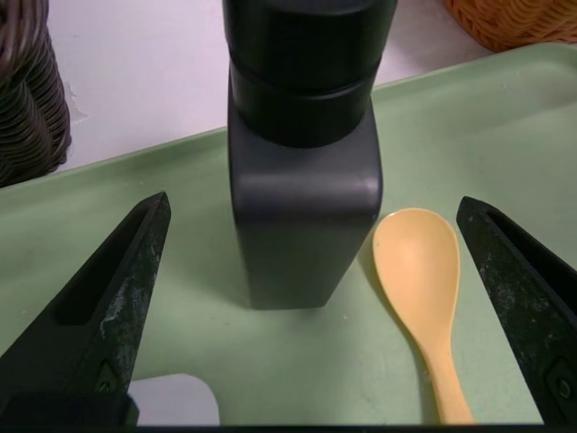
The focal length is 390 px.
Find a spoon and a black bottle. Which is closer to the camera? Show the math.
Spoon: at (415, 236), depth ≈ 18.2 cm
Black bottle: at (305, 44), depth ≈ 6.5 cm
Compare the depths: 6.5 < 18.2
Answer: black bottle
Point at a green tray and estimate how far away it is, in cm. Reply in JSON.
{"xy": [519, 130], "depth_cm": 22.6}
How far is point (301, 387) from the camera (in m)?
0.16
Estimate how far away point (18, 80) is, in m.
0.13
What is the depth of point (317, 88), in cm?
7.3
